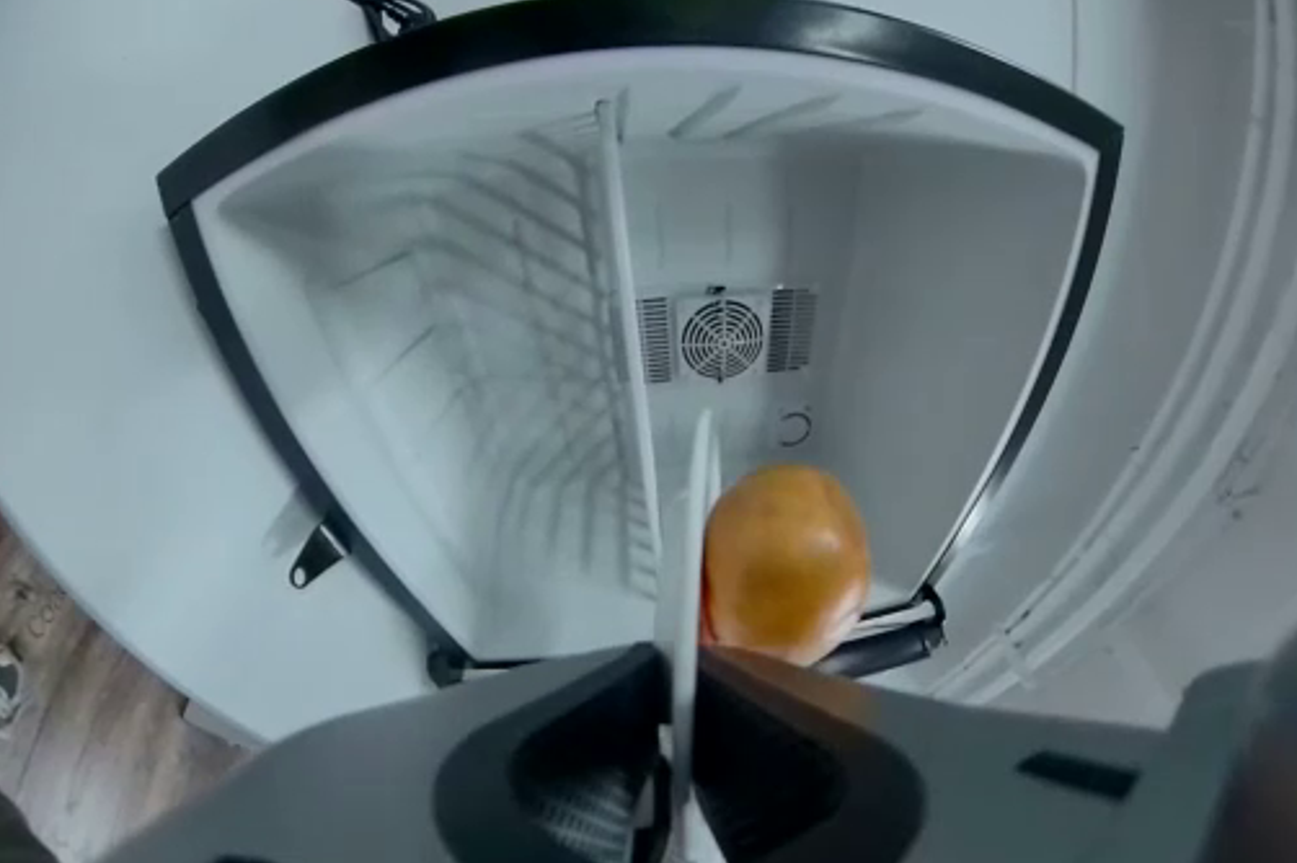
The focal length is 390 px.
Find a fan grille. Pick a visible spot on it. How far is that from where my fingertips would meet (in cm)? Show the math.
Where the fingertips would meet: pixel (701, 634), depth ~ 11.0 cm
Fan grille: pixel (722, 337), depth ~ 36.2 cm
Forward = object depth - fingertip depth = 36.2 - 11.0 = 25.2 cm
Right of the fingertips ~ 3.7 cm
Down from the fingertips ~ -16.7 cm
Straight-line distance = sqrt(forward**2 + right**2 + down**2) = sqrt(25.2**2 + 3.7**2 + (-16.7)**2) = 30.5 cm
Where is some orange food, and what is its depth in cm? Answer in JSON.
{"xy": [786, 554], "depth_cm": 14.7}
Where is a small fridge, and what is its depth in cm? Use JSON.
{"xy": [481, 259], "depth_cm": 29.3}
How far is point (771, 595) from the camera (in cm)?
14.8
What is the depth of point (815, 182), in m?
0.287
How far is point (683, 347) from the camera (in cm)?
36.7
